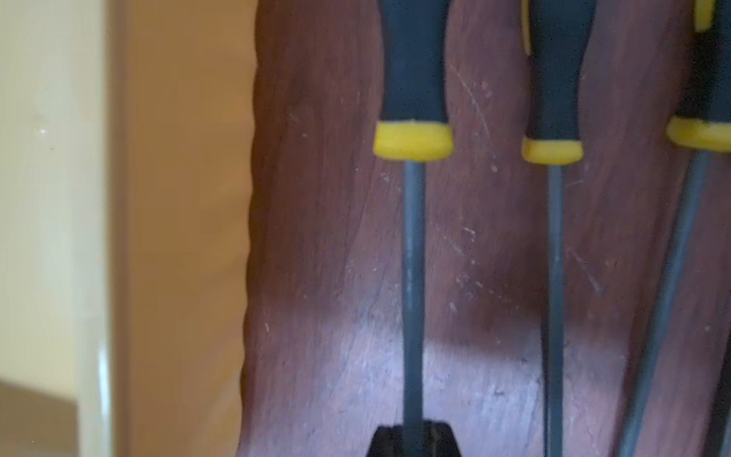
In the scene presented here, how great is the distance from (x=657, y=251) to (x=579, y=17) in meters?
0.06

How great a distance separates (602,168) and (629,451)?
0.07 meters

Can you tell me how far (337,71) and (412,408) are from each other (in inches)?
3.08

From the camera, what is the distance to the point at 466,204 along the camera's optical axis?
0.12 metres

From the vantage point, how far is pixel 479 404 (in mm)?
127

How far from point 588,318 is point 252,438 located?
10.8 cm

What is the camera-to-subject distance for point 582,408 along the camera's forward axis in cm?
11.9

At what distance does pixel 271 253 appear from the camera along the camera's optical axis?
0.444 ft

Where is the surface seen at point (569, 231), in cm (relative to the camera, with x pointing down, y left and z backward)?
(0.1, -5.2, -11.0)

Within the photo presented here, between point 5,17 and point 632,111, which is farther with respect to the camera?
point 5,17

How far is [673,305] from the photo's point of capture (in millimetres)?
106

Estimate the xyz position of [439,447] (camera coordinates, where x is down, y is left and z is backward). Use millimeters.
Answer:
(38, -14, -86)

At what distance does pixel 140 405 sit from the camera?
8.0cm

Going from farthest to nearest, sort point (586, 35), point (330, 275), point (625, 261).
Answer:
point (330, 275)
point (625, 261)
point (586, 35)

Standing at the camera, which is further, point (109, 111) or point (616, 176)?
point (616, 176)

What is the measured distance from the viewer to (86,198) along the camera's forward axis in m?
0.07

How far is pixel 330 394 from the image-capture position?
0.14 m

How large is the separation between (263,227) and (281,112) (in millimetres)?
31

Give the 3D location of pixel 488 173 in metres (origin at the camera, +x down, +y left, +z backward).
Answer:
(-0.013, -0.032, -0.113)

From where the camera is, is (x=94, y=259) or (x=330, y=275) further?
(x=330, y=275)

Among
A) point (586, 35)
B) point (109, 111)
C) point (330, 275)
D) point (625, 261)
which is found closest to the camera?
point (109, 111)

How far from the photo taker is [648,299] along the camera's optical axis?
109mm

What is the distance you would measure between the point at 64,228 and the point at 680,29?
178mm
